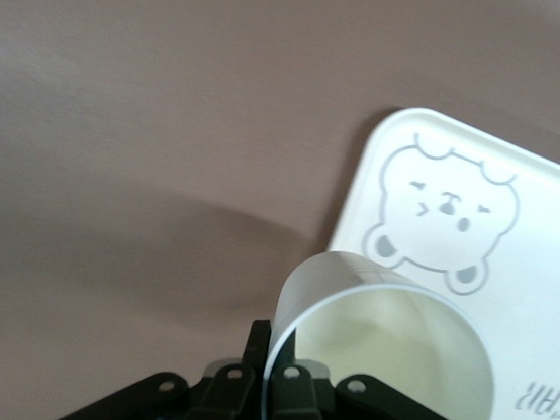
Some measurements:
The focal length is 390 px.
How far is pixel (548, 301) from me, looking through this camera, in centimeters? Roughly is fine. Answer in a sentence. The distance between the lens and pixel (548, 301) is 27 centimeters.
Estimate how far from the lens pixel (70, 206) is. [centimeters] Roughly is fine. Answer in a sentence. Pixel (70, 206) lies at roughly 23 centimeters from the camera.
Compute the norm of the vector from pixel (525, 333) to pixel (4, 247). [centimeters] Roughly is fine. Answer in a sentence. As the crow flies, pixel (525, 333) to pixel (4, 247) is 34 centimeters.
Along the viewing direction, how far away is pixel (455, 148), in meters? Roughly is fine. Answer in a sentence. The distance from the camera to pixel (455, 148) is 0.24 meters.
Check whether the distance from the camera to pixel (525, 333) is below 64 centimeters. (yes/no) Yes
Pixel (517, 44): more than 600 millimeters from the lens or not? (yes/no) No
